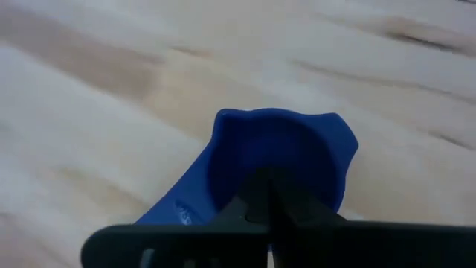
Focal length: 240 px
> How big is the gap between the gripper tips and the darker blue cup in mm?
18 mm
